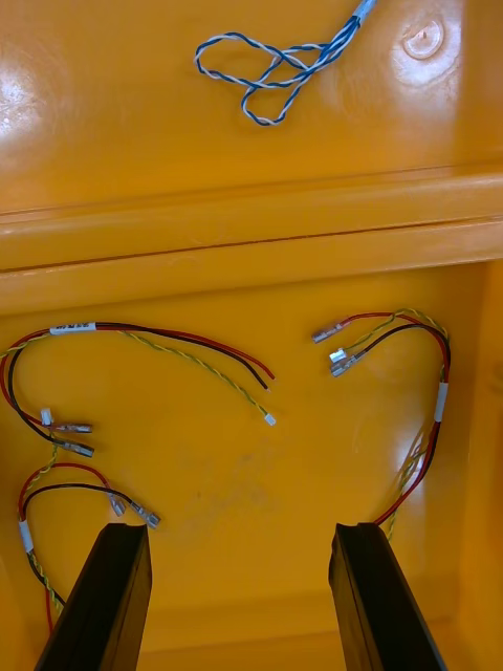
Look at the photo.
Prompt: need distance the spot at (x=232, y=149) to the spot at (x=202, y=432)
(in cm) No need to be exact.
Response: 15 centimeters

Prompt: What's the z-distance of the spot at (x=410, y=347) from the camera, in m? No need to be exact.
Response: 0.23 meters

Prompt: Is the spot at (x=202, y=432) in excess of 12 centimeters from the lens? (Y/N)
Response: Y

